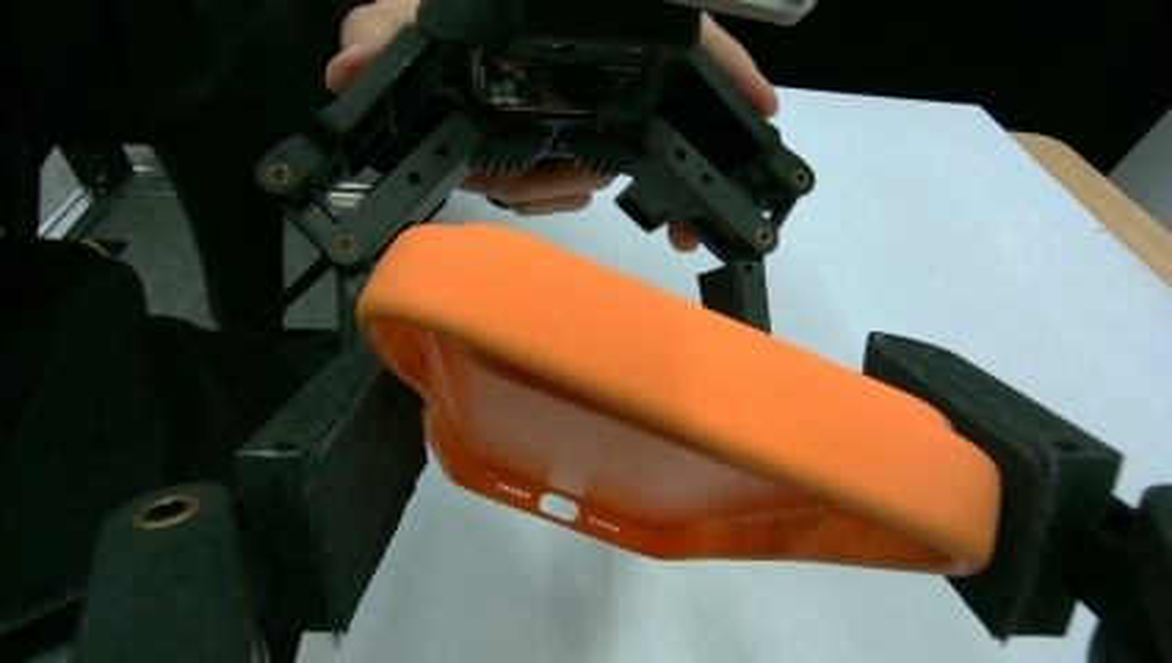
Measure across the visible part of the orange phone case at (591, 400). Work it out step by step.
True size: about 6.9 cm
Opposite edges: (361, 305), (984, 562)
Size in the image = sqrt((984 - 361)^2 + (562 - 305)^2) = 674 px
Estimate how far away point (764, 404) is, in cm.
5.8
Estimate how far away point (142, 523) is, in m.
0.06
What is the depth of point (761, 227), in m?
0.17
